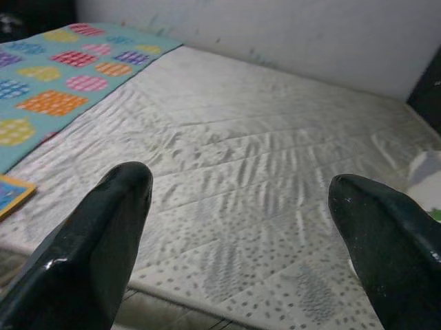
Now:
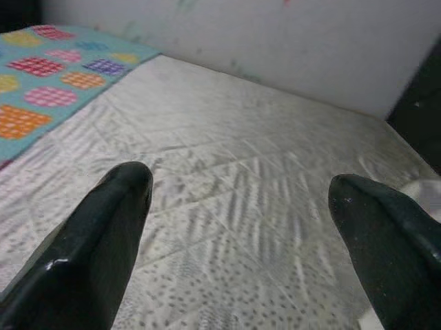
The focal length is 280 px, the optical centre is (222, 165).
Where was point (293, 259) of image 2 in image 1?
[295, 213]
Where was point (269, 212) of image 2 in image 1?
[276, 176]
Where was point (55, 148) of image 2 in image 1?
[92, 123]
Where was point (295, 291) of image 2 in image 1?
[294, 236]
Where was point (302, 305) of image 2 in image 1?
[299, 247]
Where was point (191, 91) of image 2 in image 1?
[209, 77]
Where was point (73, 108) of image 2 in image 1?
[105, 92]
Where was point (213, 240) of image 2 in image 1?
[224, 195]
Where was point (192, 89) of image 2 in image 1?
[211, 75]
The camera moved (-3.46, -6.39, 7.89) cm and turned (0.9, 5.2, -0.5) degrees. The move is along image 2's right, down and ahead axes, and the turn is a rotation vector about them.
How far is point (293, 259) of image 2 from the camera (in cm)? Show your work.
In image 1: (295, 213)
Lens distortion: small
With the camera's turn undone = (295, 213) rotated by (-0.9, -5.2, 0.5) degrees = (268, 217)
Parallax in y = 217 - 259 = -42 px
Pixels from centre = 217 - 165 = 52 px
Depth = (focal length · move down - pixels from centre · move ahead) / parallax = (280 · (-6.39) - 52 · 7.89) / (-42) = (-1789.2 - 410.28) / (-42) = -2199.48 / (-42) = 52.4 cm
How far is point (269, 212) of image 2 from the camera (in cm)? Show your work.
In image 1: (276, 176)
Lens distortion: small
With the camera's turn undone = (276, 176) rotated by (-0.9, -5.2, 0.5) degrees = (250, 181)
Parallax in y = 181 - 212 = -31 px
Pixels from centre = 181 - 165 = 16 px
Depth = (focal length · move down - pixels from centre · move ahead) / parallax = (280 · (-6.39) - 16 · 7.89) / (-31) = (-1789.2 - 126.24) / (-31) = -1915.44 / (-31) = 61.8 cm
